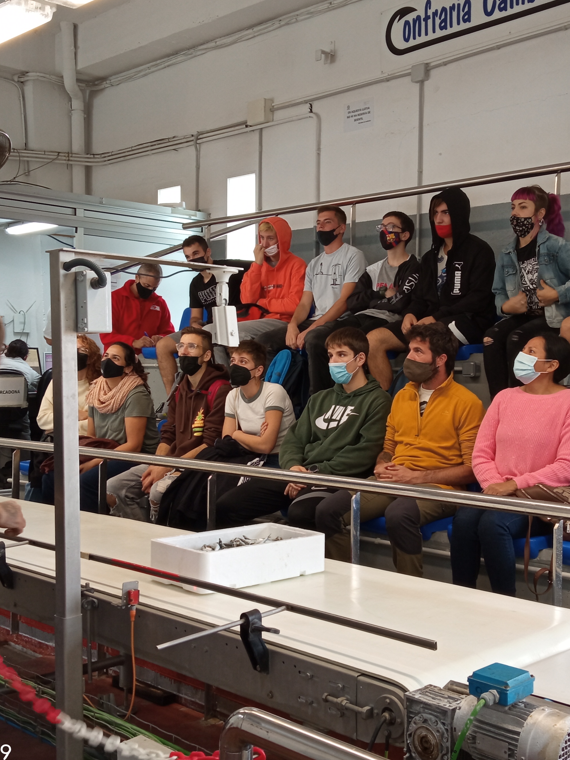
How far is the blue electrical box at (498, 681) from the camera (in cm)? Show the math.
Endpoints: (468, 676), (532, 693)
Actual size ≈ 10.4 cm
Size in the image = √((532 − 468)² + (693 − 676)²) = 66 px
Focal length ≈ 890 px
Distance from the camera = focal length × actual size ÷ size in the image = 890 × 10.4 ÷ 66 = 140.2 cm
